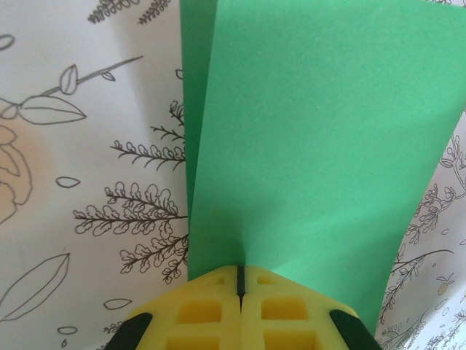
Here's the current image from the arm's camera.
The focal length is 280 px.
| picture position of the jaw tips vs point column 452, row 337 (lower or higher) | higher |
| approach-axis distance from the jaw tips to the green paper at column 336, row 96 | 0.7in |
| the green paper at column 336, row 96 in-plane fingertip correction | right: 1.1in; up: 2.2in |
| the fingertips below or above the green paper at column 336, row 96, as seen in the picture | below |
